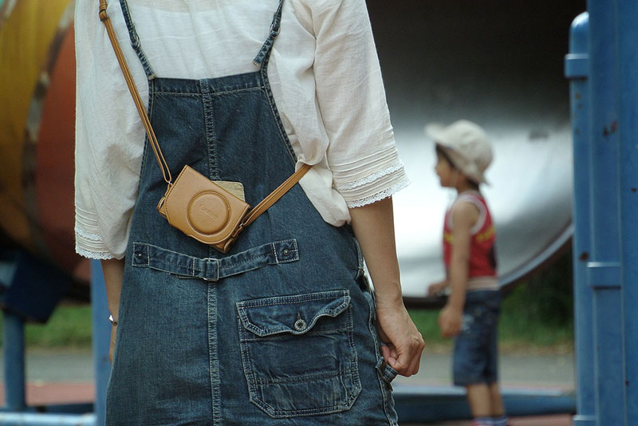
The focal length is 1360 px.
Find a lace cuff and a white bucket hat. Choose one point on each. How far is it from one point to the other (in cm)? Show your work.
Lace cuff: at (374, 185), depth ≈ 187.8 cm
White bucket hat: at (464, 147), depth ≈ 440.6 cm
Difference across the image ≈ 43.3 cm
Depth difference = 440.6 - 187.8 = 252.8 cm
Total distance = √(difference across the image² + depth difference²) = √(43.3² + 252.8²) = 256.5 cm
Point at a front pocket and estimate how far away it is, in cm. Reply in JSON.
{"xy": [299, 353], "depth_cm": 181.4}
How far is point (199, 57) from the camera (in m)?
1.885
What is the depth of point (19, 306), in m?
4.299
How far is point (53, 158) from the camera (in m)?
3.779
